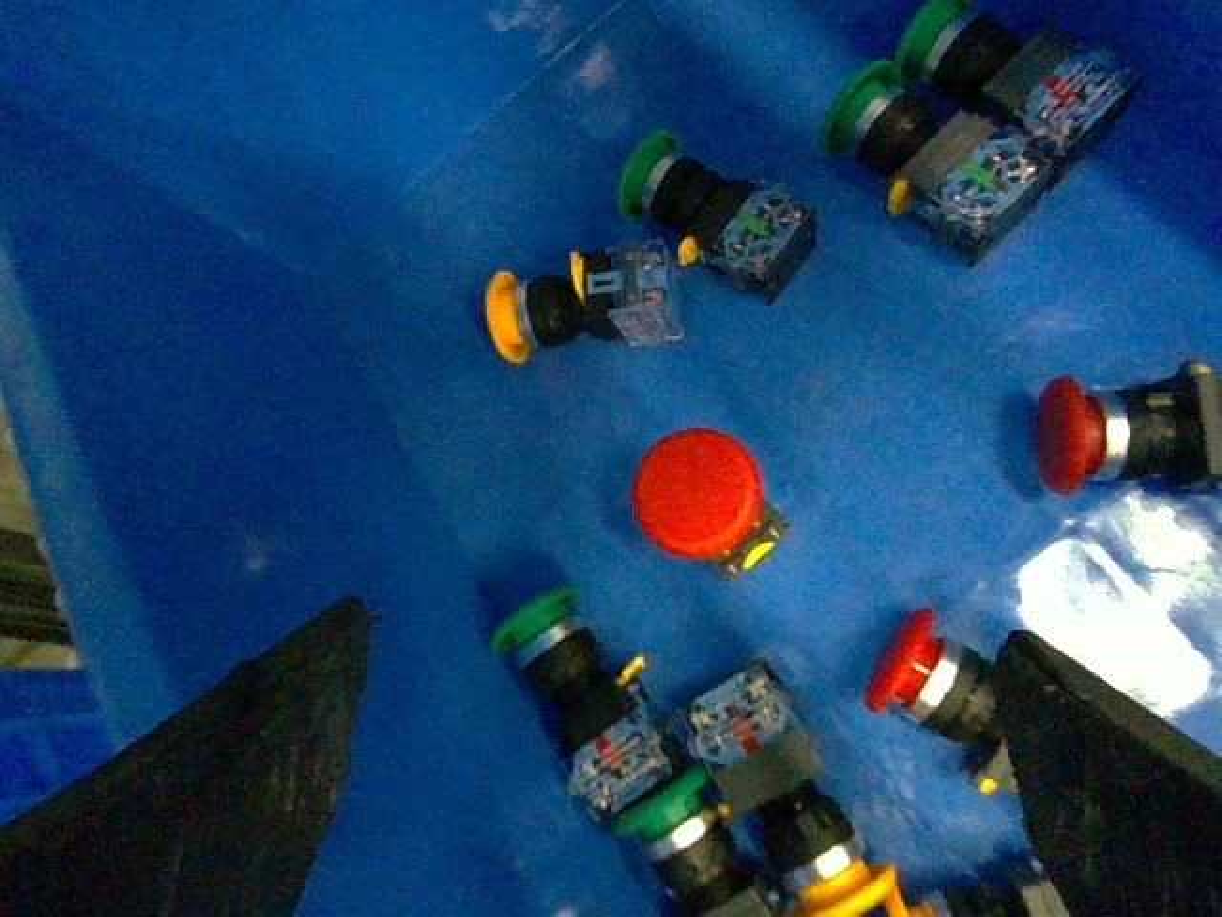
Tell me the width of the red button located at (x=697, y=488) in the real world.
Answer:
around 1.4 inches
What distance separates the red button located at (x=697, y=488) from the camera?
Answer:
around 8.3 inches
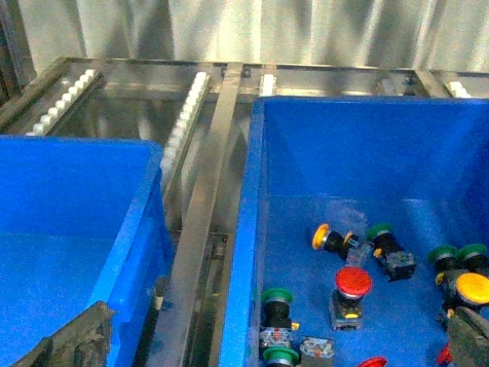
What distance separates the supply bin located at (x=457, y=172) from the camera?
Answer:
around 25.0 inches
